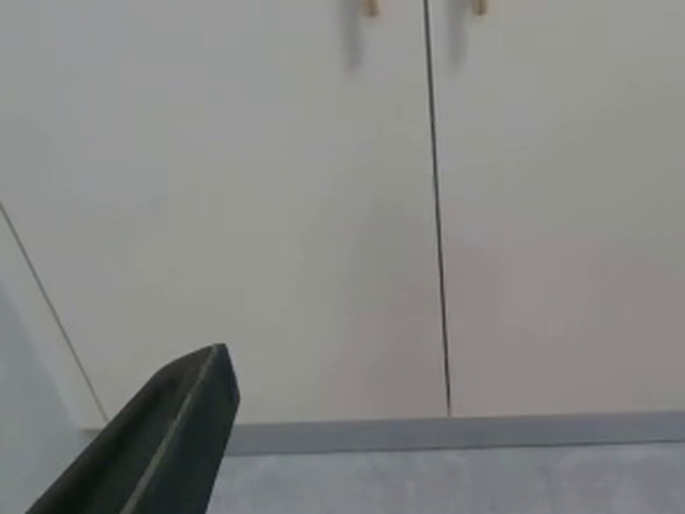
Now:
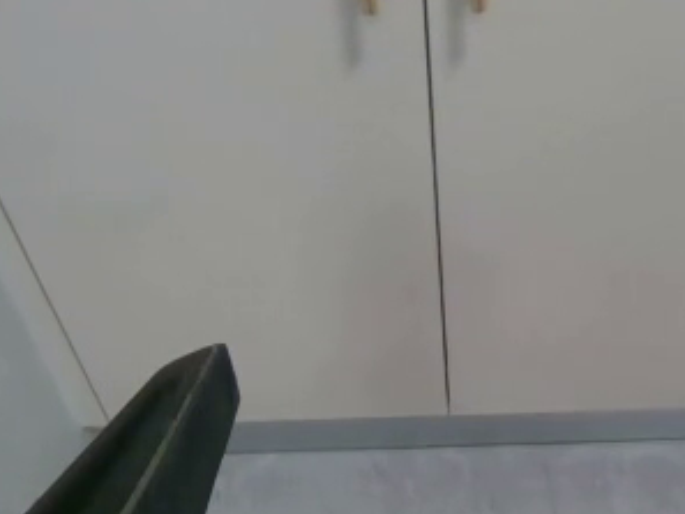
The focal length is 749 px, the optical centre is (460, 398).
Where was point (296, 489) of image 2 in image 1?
[296, 491]
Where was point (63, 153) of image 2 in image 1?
[63, 154]
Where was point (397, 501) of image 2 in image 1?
[398, 503]
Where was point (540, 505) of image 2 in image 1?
[541, 507]
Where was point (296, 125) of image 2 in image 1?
[296, 127]
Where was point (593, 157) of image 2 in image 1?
[594, 159]
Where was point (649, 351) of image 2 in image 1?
[649, 353]
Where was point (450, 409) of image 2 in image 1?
[451, 411]
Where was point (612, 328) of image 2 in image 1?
[612, 330]
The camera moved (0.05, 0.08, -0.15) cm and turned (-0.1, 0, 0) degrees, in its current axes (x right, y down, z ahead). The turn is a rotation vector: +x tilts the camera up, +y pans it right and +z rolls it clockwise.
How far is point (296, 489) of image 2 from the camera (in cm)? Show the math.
In image 1: (296, 491)
Lens distortion: small
Corrected for the turn = (296, 491) rotated by (0.1, 0, 0) degrees = (296, 490)
Shift in y = 490 - 489 = 1 px, too small to triangulate
Estimated depth ≈ 101.0 cm
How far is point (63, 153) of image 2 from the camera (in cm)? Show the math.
In image 1: (63, 154)
Lens distortion: small
Corrected for the turn = (63, 154) rotated by (0.1, 0, 0) degrees = (63, 153)
Shift in x = 63 - 63 = 0 px, too small to triangulate
Estimated depth ≈ 67.7 cm
